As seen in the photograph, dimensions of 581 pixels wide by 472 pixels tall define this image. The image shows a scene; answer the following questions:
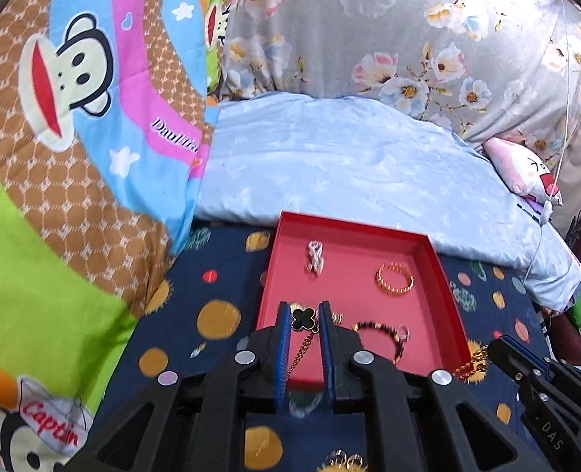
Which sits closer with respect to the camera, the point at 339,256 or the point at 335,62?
the point at 339,256

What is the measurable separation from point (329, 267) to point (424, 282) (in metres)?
0.154

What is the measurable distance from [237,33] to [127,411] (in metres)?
1.135

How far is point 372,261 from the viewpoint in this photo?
382 mm

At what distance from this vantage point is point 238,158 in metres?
0.495

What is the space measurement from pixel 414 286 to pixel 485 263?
0.228m

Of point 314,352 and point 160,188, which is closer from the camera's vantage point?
point 314,352

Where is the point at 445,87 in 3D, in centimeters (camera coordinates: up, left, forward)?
(64.8, -65.2, 80.6)

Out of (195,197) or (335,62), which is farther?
(335,62)

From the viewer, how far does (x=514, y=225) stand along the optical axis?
51.3 centimetres

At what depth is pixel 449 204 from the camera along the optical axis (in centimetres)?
50.8

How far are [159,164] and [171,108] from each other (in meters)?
0.168

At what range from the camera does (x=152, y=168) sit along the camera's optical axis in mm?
366

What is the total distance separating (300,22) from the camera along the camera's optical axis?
0.734 m

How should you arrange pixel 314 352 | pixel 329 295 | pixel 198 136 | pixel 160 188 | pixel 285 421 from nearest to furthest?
pixel 285 421 < pixel 314 352 < pixel 329 295 < pixel 160 188 < pixel 198 136

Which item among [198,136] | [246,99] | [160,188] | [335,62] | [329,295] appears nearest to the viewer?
[329,295]

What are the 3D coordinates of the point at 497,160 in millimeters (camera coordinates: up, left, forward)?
(343, -906, 816)

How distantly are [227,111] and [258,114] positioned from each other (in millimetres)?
99

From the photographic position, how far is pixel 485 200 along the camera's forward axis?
581 mm

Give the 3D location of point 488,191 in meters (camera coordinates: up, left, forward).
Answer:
(0.152, -0.648, 0.647)

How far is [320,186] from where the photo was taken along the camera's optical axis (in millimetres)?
464

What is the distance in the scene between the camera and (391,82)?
87.1 cm

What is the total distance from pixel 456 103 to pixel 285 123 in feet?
2.618
